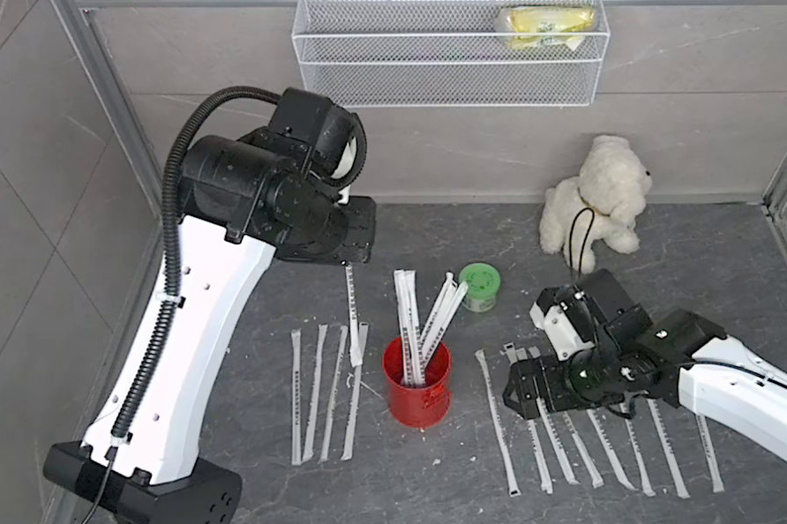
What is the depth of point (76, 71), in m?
0.996
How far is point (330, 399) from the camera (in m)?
0.967
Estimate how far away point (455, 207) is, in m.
1.228
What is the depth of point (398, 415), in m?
0.946
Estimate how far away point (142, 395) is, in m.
0.429
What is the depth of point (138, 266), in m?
1.206
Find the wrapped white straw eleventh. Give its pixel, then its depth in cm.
(319, 356), 100.8 cm
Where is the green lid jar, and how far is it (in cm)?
(483, 280), 105.1 cm
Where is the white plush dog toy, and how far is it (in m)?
(610, 185), 0.993 m
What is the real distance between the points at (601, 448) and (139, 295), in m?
0.834
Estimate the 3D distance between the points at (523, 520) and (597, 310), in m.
0.367
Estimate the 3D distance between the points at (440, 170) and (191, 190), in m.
0.813
